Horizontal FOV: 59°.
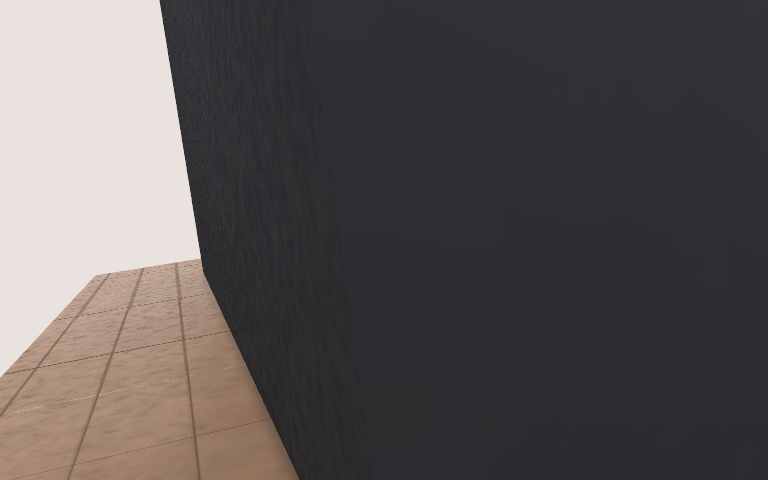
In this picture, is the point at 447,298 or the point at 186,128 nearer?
the point at 447,298

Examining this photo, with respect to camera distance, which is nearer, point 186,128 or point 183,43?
point 183,43

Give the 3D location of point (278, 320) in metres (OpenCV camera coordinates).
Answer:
(-0.199, 0.152, 1.280)

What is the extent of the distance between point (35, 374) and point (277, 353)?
64.06 inches

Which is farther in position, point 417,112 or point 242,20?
point 242,20

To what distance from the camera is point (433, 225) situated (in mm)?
728

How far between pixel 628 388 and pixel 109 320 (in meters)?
3.220

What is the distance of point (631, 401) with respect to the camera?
82.0 centimetres

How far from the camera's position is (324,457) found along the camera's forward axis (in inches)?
39.99

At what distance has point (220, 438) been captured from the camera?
164.2cm

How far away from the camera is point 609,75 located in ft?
2.568

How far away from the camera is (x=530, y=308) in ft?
2.525

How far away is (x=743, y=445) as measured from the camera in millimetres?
877

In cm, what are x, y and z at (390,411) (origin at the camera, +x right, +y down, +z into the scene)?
(0.7, 18.4, 72.6)

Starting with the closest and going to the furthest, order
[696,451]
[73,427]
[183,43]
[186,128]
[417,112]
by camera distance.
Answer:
[417,112] < [696,451] < [73,427] < [183,43] < [186,128]

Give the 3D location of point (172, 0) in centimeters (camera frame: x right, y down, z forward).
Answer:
(-98.1, -111.1, 314.2)

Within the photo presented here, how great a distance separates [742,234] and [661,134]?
0.578 feet

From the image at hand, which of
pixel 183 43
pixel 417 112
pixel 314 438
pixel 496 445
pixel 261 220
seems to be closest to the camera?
pixel 417 112

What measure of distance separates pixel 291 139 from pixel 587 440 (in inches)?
20.39

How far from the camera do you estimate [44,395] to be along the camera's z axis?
223.9 centimetres

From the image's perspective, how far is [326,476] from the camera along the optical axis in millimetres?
1026

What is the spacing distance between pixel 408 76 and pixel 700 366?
515 millimetres

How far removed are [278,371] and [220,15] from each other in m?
0.748
